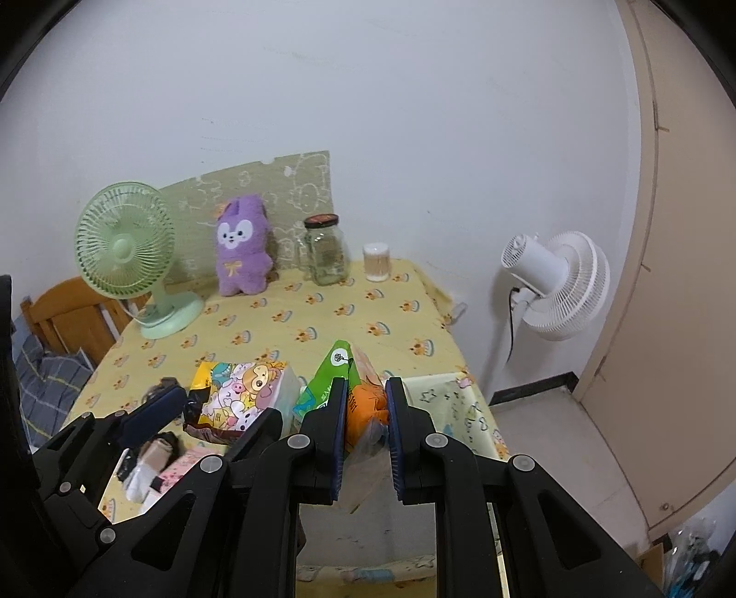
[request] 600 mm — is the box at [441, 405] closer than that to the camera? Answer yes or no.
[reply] yes
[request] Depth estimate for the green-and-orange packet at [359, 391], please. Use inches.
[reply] ~4.2 in
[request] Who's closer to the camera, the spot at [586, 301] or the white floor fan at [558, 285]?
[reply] the spot at [586, 301]
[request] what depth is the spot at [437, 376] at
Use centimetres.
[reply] ~23.0 cm
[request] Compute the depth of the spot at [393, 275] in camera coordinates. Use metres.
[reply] ~0.615 m
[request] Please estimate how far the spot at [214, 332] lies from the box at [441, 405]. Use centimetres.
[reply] ~42.9 cm
